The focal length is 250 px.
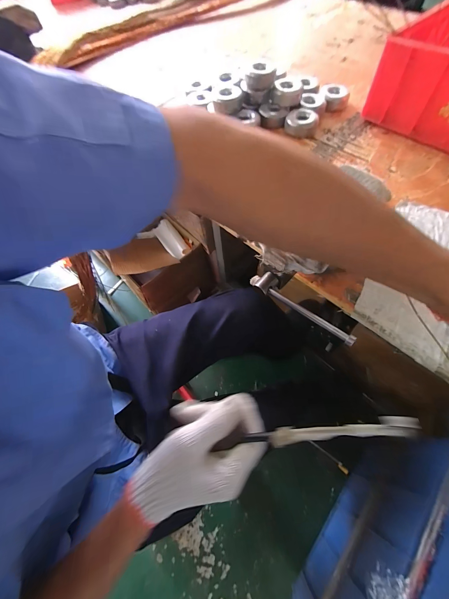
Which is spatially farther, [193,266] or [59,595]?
[193,266]

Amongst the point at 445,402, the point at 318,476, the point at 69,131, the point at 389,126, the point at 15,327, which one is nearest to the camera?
the point at 69,131

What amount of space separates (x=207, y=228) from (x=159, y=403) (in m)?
0.674

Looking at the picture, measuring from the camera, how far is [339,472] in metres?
0.887

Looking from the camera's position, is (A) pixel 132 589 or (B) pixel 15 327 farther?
(A) pixel 132 589

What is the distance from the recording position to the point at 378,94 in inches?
21.31

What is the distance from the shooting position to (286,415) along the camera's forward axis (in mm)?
957

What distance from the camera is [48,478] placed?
9.45 inches

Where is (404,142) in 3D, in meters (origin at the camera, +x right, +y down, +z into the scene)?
(0.397, -0.346, 0.548)

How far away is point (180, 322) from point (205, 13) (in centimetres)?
132.2

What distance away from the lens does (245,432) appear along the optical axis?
0.248 m

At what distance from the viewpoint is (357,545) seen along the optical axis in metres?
0.611

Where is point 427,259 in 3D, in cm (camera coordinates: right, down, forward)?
(14.5, -2.8, 17.7)

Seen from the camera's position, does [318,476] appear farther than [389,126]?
Yes

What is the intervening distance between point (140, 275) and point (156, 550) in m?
0.930

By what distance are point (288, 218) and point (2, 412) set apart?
11.00 inches

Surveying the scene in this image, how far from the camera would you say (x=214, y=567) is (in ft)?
2.588

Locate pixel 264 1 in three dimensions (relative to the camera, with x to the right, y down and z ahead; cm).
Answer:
(16.5, -123.7, 103.3)

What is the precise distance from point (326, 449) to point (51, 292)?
1063 millimetres

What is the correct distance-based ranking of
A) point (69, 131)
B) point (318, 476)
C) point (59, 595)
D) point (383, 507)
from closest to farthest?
1. point (69, 131)
2. point (59, 595)
3. point (383, 507)
4. point (318, 476)

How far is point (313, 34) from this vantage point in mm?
865

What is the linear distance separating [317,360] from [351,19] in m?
1.304

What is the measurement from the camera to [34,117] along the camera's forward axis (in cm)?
12.2
